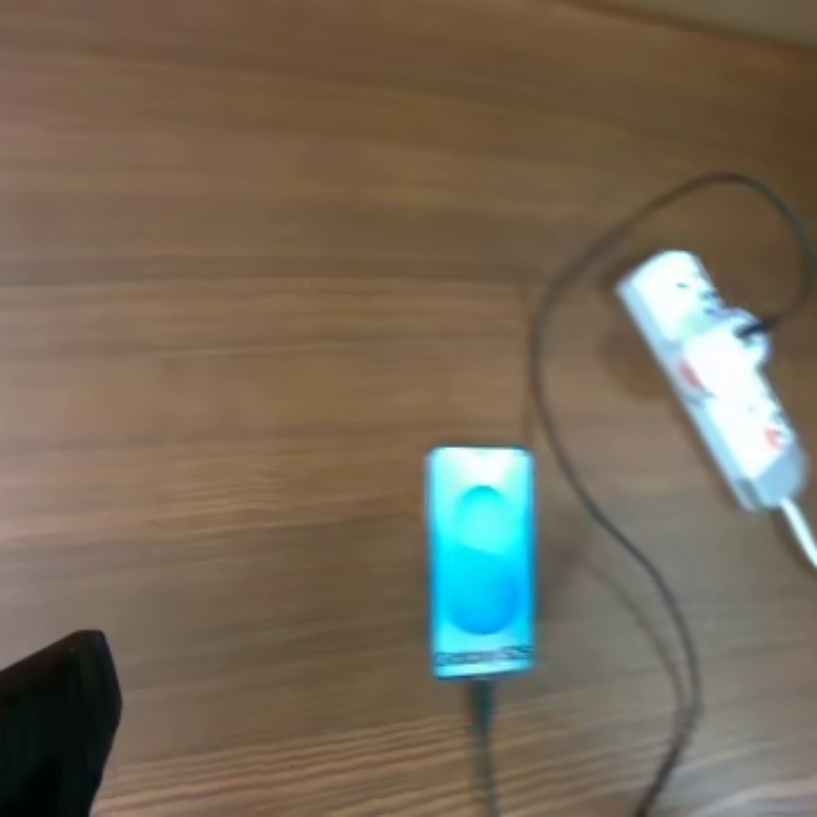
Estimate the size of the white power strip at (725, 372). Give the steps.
True size ~ 20.8 cm
Opposite edges: (658, 256), (795, 493)
Apparent size = sqrt((795 - 658)**2 + (493 - 256)**2) = 274 px
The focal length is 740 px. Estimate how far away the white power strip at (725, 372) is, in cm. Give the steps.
Distance from the camera = focal length * true size / apparent size = 740 * 20.8 / 274 = 56.2 cm
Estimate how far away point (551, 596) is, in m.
0.499
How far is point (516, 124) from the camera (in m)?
0.547
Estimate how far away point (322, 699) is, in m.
0.435
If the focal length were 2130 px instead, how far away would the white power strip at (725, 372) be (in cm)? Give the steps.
Distance from the camera = focal length * true size / apparent size = 2130 * 20.8 / 274 = 161.7 cm
